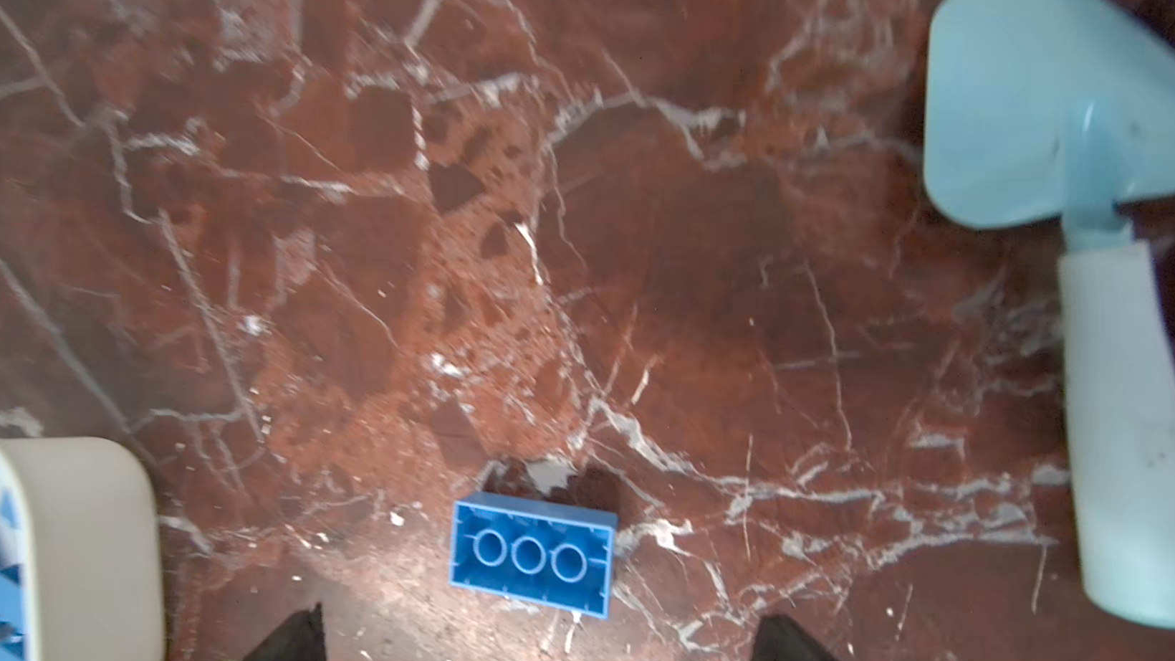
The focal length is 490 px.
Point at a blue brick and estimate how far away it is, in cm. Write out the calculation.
Pixel: (528, 550)
Edge pixels: (451, 540), (611, 566)
Size in pixels = √((611 - 451)² + (566 - 540)²) = 162 px
Actual size ≈ 6.4 cm
Depth = focal length × actual size / size in pixels = 490 × 6.4 / 162 = 19.4 cm
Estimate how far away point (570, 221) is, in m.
0.210
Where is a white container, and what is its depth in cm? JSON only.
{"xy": [84, 541], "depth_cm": 22.5}
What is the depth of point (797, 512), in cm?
18.3
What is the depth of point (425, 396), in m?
0.227
